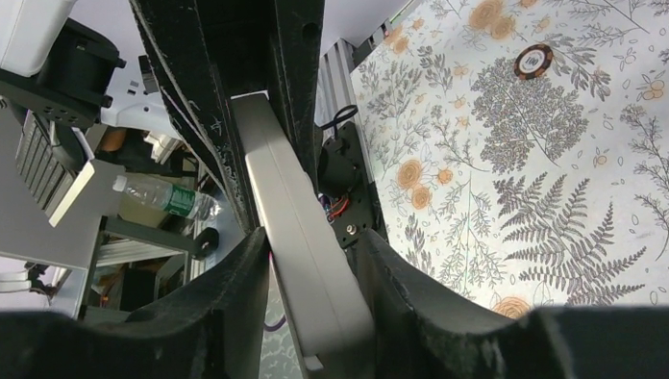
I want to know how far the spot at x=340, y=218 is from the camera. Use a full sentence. From where the picture was taken, the spot at x=340, y=218 is about 0.596 meters away.
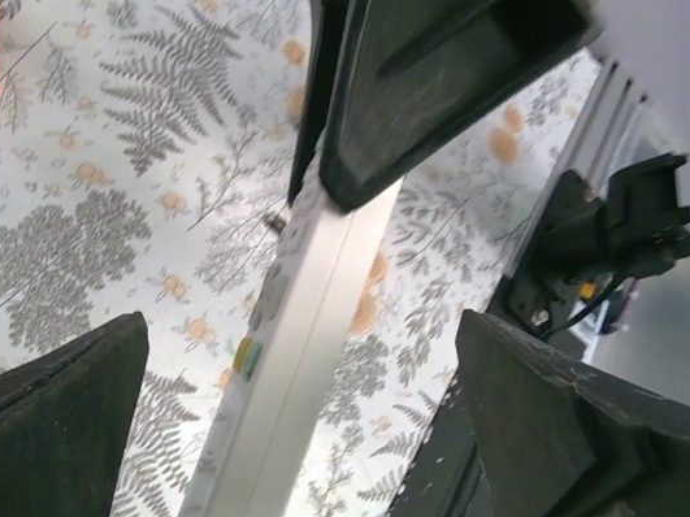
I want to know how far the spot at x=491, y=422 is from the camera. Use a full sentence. From where the picture was taken, the spot at x=491, y=422 is about 0.125 meters away.
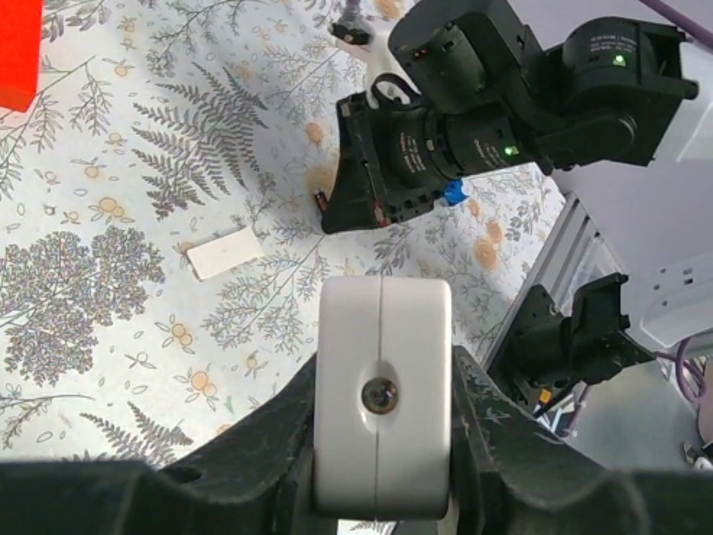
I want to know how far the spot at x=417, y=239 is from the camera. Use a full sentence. From where the picture was taken, the spot at x=417, y=239 is about 0.623 meters away.
